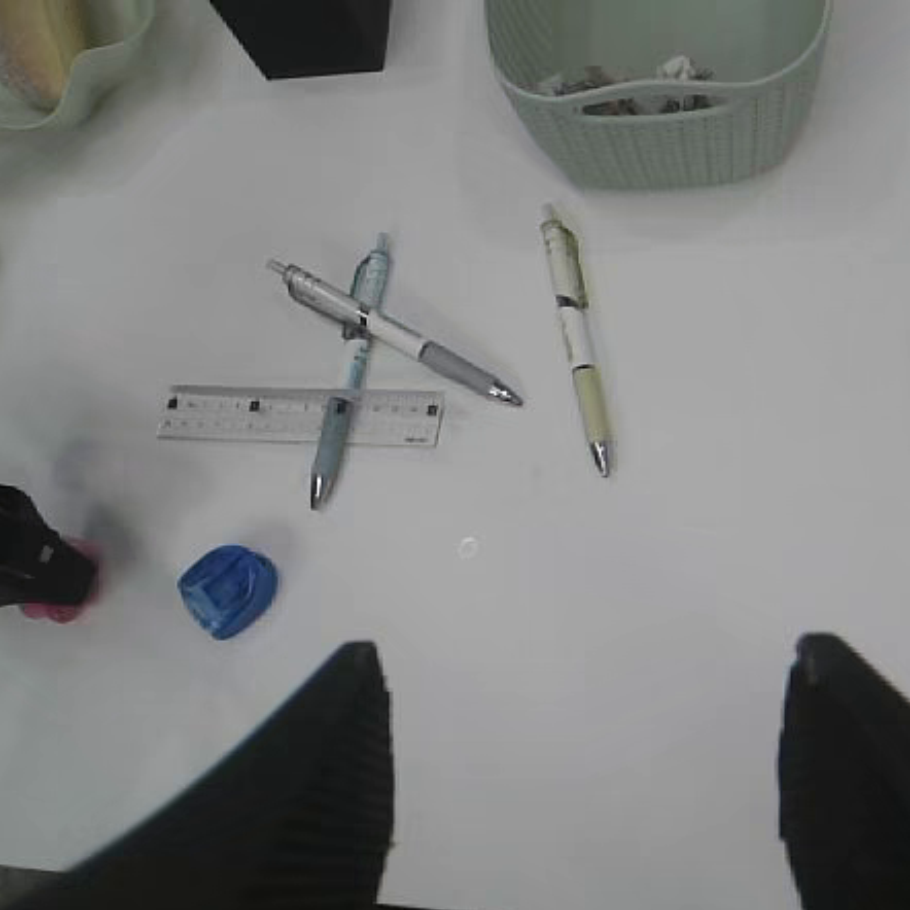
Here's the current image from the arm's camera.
The left/right gap between the gripper fingers and the blue sharpener measures 160mm left.
Depth-wise, along the approach, the blue sharpener lies in front of the fingers by 315mm.
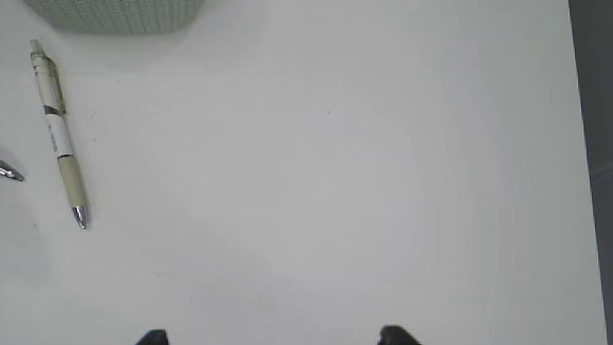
The left/right gap between the gripper fingers and the white pen @ [43, 64] measures 166mm left.
Depth-wise, along the approach, the white pen @ [43, 64] lies in front of the fingers by 316mm.
